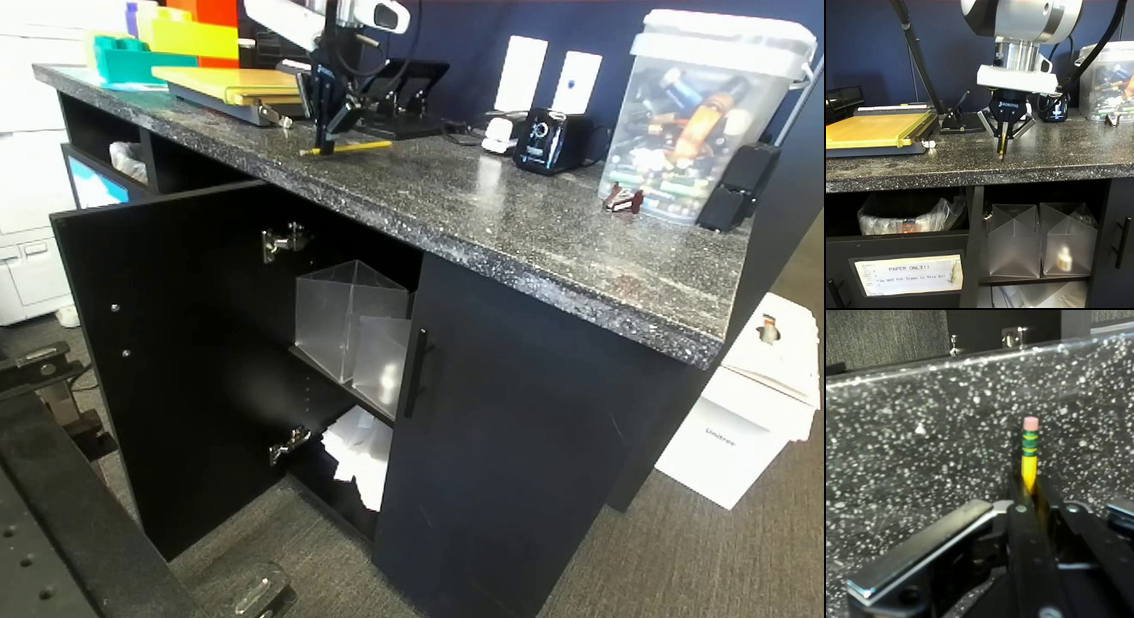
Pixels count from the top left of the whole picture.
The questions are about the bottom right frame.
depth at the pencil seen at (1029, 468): 16.4 cm
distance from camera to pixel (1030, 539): 9.7 cm
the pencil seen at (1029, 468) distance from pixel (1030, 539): 7.1 cm
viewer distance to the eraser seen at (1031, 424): 16.0 cm
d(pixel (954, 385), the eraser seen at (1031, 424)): 4.5 cm
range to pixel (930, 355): 97.2 cm
